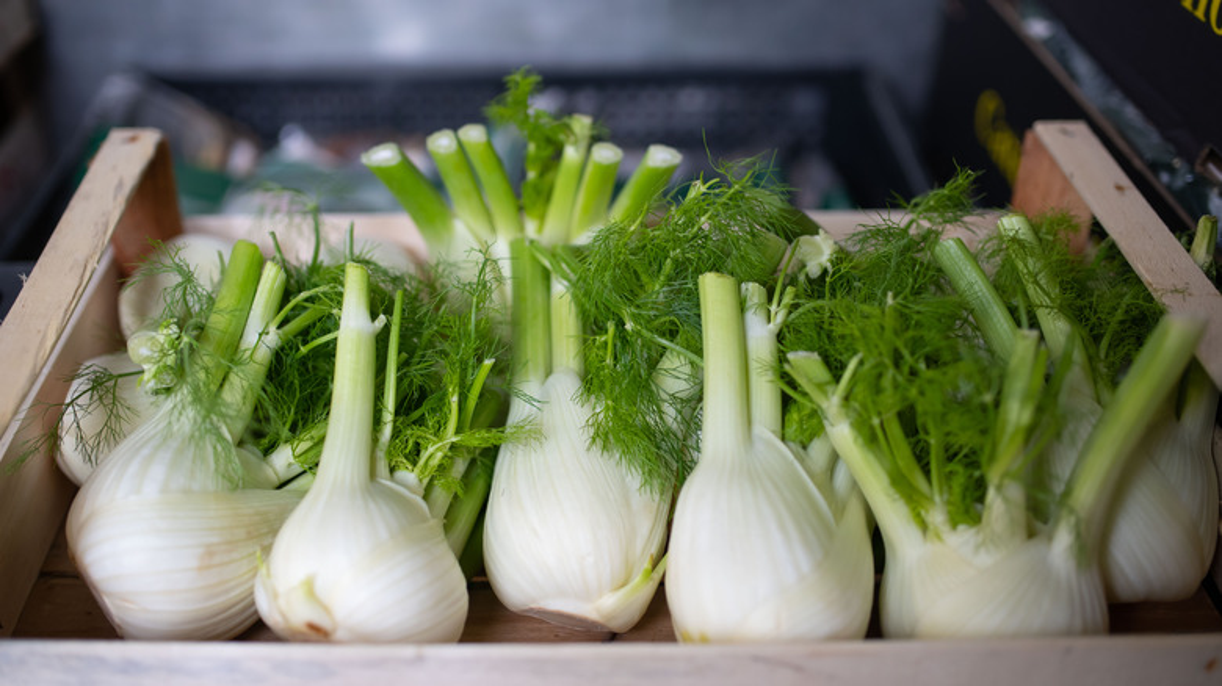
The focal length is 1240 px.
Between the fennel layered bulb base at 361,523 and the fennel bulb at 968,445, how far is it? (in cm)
About 27.7 cm apart.

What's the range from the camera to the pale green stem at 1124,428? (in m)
It's 0.547 m away.

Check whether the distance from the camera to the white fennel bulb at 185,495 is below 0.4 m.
No

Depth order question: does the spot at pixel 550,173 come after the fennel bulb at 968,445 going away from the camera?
Yes

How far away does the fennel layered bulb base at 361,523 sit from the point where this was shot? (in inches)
Estimated at 22.3 in.

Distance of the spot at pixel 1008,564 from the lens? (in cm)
About 54.7 cm from the camera.

